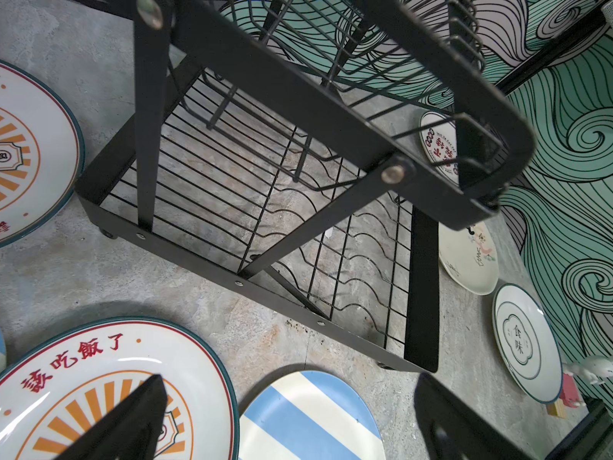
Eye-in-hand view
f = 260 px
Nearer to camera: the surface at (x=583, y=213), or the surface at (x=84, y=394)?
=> the surface at (x=84, y=394)
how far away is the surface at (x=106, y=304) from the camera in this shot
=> about 23 cm
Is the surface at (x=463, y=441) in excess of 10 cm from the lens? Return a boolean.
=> false
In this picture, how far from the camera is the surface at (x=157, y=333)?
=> about 23 cm
